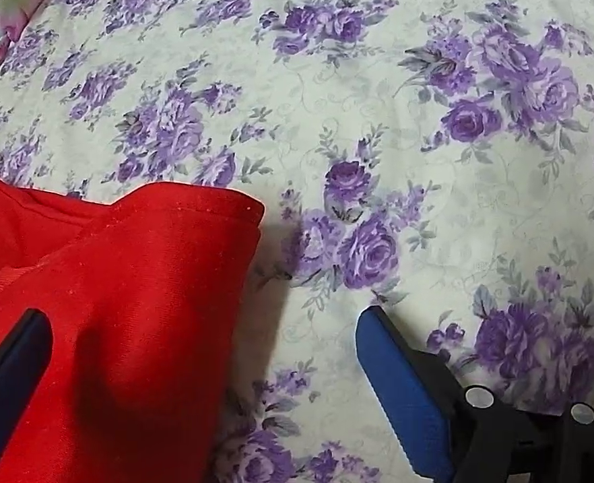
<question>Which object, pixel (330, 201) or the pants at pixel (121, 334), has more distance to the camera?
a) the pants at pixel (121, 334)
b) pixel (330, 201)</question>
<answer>b</answer>
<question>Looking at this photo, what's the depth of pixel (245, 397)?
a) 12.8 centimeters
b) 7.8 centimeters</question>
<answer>a</answer>
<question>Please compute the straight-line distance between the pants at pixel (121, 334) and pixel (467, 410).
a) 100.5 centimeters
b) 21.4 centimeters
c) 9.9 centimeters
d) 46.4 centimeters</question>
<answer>c</answer>
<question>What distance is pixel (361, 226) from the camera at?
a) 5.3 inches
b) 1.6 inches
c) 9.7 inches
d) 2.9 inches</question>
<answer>a</answer>
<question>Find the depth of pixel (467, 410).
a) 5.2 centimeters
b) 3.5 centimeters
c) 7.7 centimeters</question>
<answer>c</answer>
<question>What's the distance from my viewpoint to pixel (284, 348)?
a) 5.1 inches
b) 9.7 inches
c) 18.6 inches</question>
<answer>a</answer>
